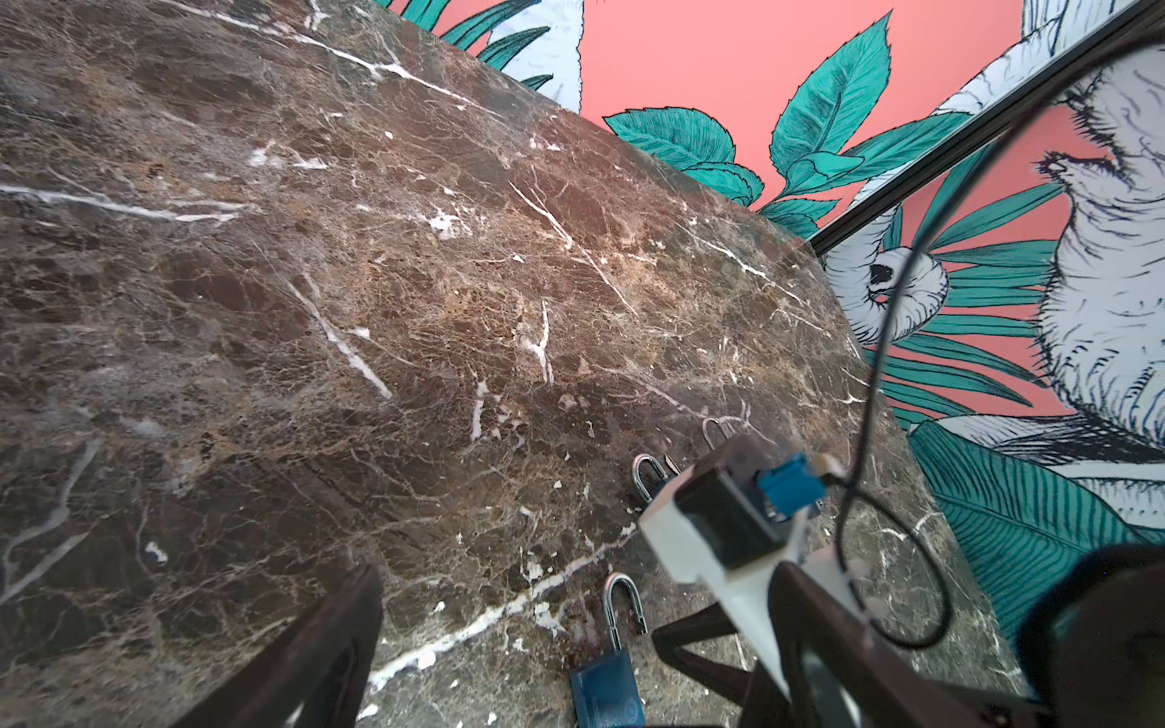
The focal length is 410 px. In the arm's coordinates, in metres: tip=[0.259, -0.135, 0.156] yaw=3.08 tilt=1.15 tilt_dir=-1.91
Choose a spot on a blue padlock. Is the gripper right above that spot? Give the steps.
Blue padlock: at (612, 699)
Where the gripper would land: (405, 622)
Error right in the picture ≈ 0.110 m
Error up in the picture ≈ -0.031 m
Picture right, in the arm's axes = (cos(yaw), sin(yaw)) = (cos(3.08), sin(3.08)) = (-0.998, 0.062)
Picture up, in the arm's axes = (-sin(yaw), cos(yaw)) = (-0.062, -0.998)
Move = error right × picture right + error up × picture up = 0.110 × (-0.998, 0.062) + (-0.031) × (-0.062, -0.998) = (-0.108, 0.038) m
Target = tip + move = (0.259, -0.135) + (-0.108, 0.038) = (0.151, -0.097) m
Length of the move = √((-0.108)² + 0.038²) = 0.114 m
Lined up (within 0.02 m)? 0.114 ≥ 0.02, so no
